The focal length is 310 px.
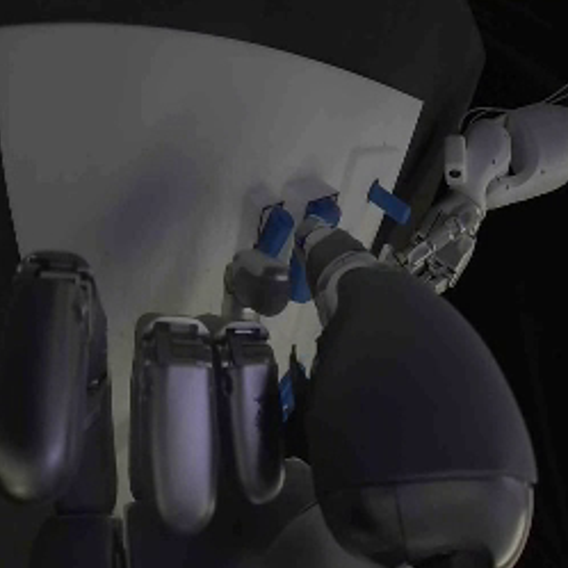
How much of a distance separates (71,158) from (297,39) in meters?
0.119

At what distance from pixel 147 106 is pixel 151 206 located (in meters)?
0.036

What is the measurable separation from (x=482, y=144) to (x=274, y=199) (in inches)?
14.06

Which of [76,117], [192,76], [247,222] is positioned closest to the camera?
[76,117]

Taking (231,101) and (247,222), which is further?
(247,222)

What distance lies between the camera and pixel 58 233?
0.312 ft

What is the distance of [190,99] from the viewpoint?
115 mm

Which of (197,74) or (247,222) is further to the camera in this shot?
(247,222)

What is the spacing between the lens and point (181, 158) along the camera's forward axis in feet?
0.411

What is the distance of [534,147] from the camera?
1.116 feet

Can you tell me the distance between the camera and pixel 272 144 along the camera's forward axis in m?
0.168

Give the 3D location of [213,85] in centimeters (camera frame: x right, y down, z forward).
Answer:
(-3.0, -6.9, 12.0)

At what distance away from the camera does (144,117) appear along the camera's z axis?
0.337 ft

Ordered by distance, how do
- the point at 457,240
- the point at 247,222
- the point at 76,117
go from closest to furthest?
1. the point at 76,117
2. the point at 247,222
3. the point at 457,240

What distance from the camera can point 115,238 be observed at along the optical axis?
0.382 feet

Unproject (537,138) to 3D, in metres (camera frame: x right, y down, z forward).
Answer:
(0.369, -0.170, 0.337)

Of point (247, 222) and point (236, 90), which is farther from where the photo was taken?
point (247, 222)

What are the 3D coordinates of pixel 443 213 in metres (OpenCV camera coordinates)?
(0.229, -0.081, 0.402)

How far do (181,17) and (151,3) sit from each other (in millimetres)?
13

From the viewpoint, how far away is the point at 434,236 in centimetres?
39.4

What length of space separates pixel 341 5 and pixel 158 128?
126 millimetres

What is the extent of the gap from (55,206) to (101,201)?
18 millimetres

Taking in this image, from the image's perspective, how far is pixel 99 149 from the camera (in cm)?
9.4
